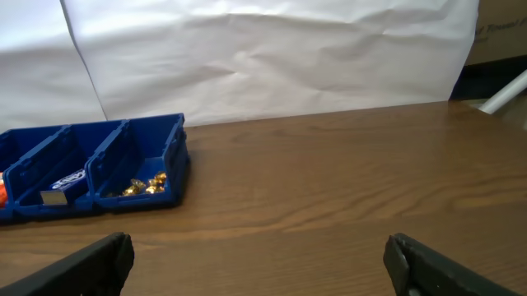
Q: How far off are the gripper fingertips from the blue plastic three-compartment tray seen at [127, 149], in millimeters?
A: approx. 402 mm
